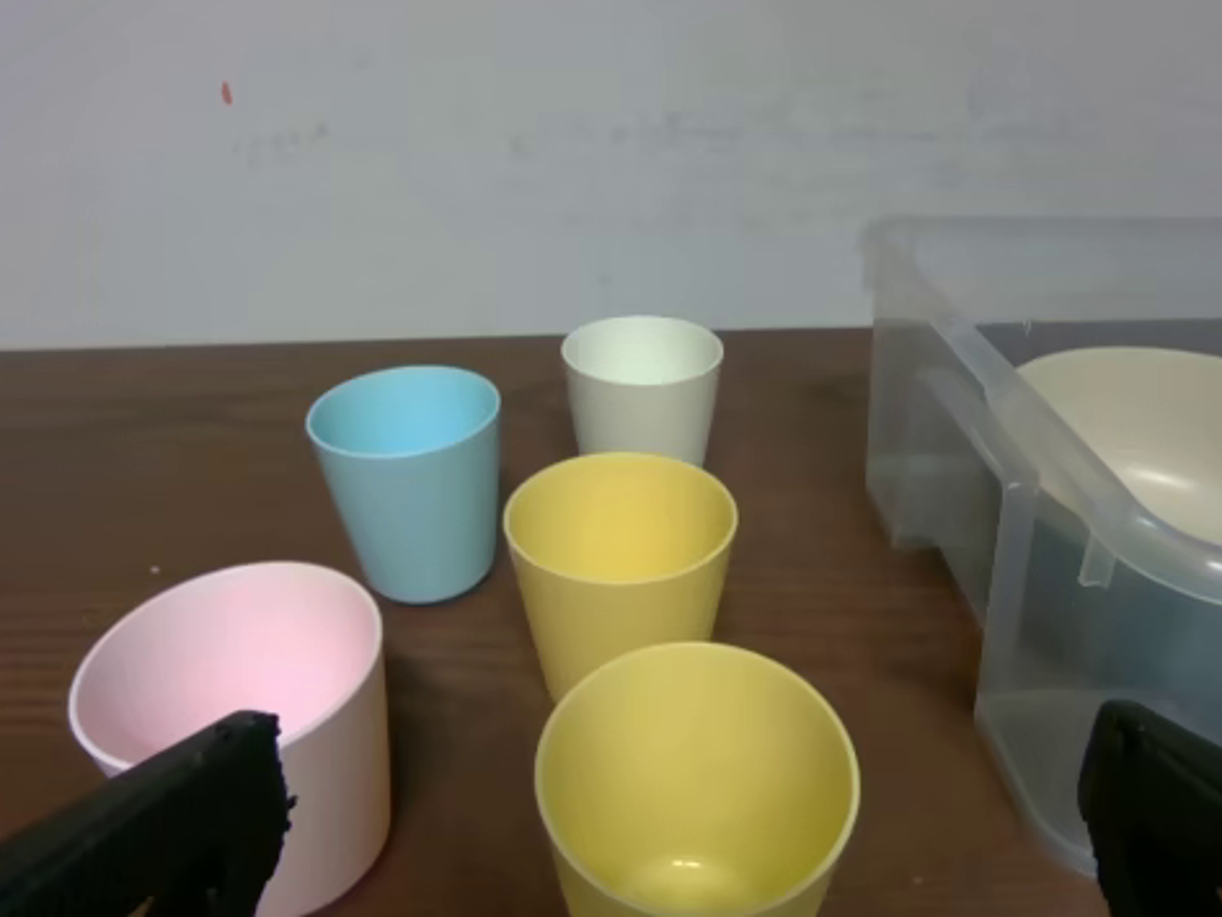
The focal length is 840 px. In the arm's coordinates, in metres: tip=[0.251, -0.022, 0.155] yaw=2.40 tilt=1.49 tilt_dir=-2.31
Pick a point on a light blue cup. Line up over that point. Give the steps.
Light blue cup: at (406, 424)
Spot straight below the gripper: below the picture
Gap right in the picture ≈ -0.109 m
Gap up in the picture ≈ 0.255 m
Picture right, in the arm's axes = (cos(yaw), sin(yaw)) = (cos(2.40), sin(2.40)) = (-0.737, 0.675)
Picture up, in the arm's axes = (-sin(yaw), cos(yaw)) = (-0.675, -0.737)
Move = gap right × picture right + gap up × picture up = -0.109 × (-0.737, 0.675) + 0.255 × (-0.675, -0.737) = (-0.092, -0.262) m
Goal = tip + move = (0.251, -0.022) + (-0.092, -0.262) = (0.159, -0.284) m
Length of the move = √((-0.092)² + (-0.262)²) = 0.278 m
Lined up already (within 0.02 m)? 0.278 ≥ 0.02, so no
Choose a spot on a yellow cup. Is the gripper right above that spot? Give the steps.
Yellow cup: at (618, 520)
Spot straight below the gripper: below the picture
Gap right in the picture ≈ -0.014 m
Gap up in the picture ≈ 0.196 m
Picture right, in the arm's axes = (cos(yaw), sin(yaw)) = (cos(2.40), sin(2.40)) = (-0.737, 0.675)
Picture up, in the arm's axes = (-sin(yaw), cos(yaw)) = (-0.675, -0.737)
Move = gap right × picture right + gap up × picture up = -0.014 × (-0.737, 0.675) + 0.196 × (-0.675, -0.737) = (-0.122, -0.154) m
Goal = tip + move = (0.251, -0.022) + (-0.122, -0.154) = (0.129, -0.176) m
Length of the move = √((-0.122)² + (-0.154)²) = 0.196 m
Lined up (within 0.02 m)? 0.196 ≥ 0.02, so no
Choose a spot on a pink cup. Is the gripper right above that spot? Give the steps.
Pink cup: at (257, 636)
Spot straight below the gripper: below the picture
Gap right in the picture ≈ -0.123 m
Gap up in the picture ≈ 0.128 m
Picture right, in the arm's axes = (cos(yaw), sin(yaw)) = (cos(2.40), sin(2.40)) = (-0.737, 0.675)
Picture up, in the arm's axes = (-sin(yaw), cos(yaw)) = (-0.675, -0.737)
Move = gap right × picture right + gap up × picture up = -0.123 × (-0.737, 0.675) + 0.128 × (-0.675, -0.737) = (0.004, -0.177) m
Goal = tip + move = (0.251, -0.022) + (0.004, -0.177) = (0.255, -0.199) m
Length of the move = √(0.004² + (-0.177)²) = 0.177 m
Lined up (within 0.02 m)? 0.177 ≥ 0.02, so no
